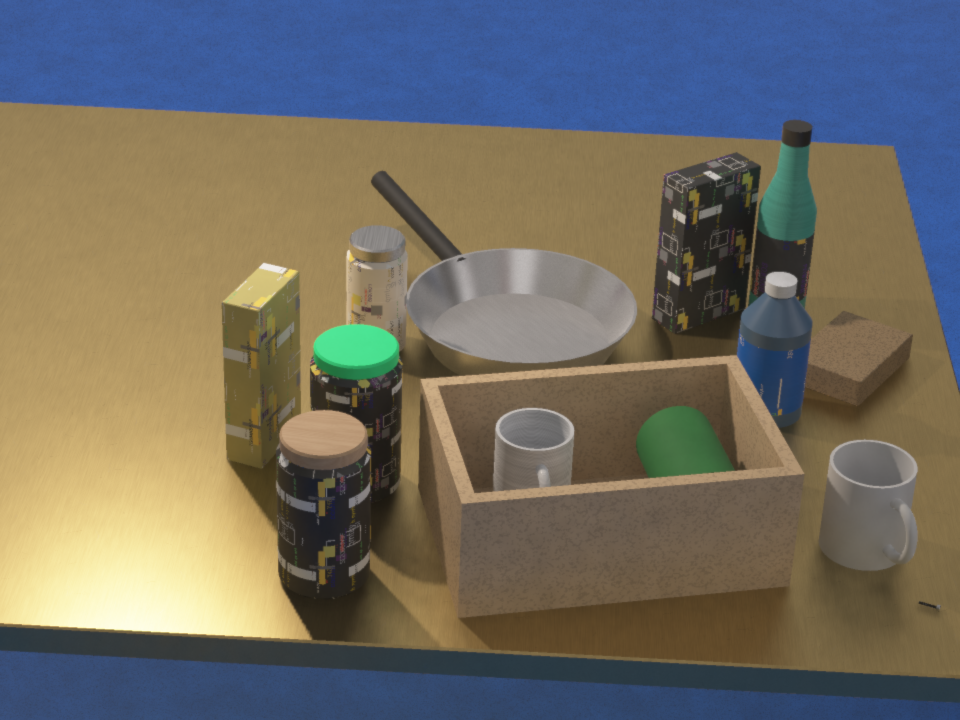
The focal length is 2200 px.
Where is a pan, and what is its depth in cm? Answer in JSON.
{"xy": [510, 303], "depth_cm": 236.5}
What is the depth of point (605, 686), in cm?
281.2
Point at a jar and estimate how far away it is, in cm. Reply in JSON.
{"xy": [363, 393], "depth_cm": 197.1}
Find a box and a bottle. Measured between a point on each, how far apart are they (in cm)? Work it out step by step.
Box: pixel (261, 362), depth ~ 202.8 cm
Bottle: pixel (777, 347), depth ~ 212.9 cm
Offset across the image ~ 48.9 cm
Depth offset = 212.9 - 202.8 = 10.1 cm
Total distance = sqrt(offset across the image**2 + depth offset**2) = sqrt(48.9**2 + 10.1**2) = 49.9 cm
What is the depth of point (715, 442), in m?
1.97
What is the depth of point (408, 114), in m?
4.27
